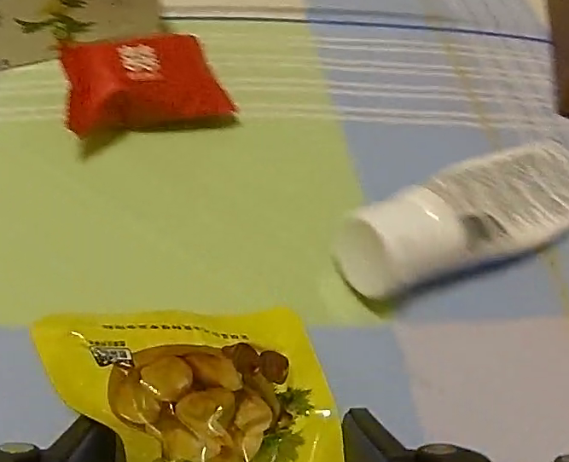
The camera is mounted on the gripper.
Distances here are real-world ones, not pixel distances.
1. How far does the spot at pixel (142, 12) sit from the spot at pixel (171, 302)?
Approx. 5.7 inches
2. Hey, which is nearer the camera, the spot at pixel (171, 302) or the spot at pixel (125, 389)?
The spot at pixel (125, 389)
3. Based on this photo, what's the distance between the spot at pixel (106, 67) and the spot at pixel (253, 269)?
Approx. 3.8 inches
4. Which of the spot at pixel (253, 269) or the spot at pixel (142, 12) is the shorter distance from the camera?
The spot at pixel (253, 269)
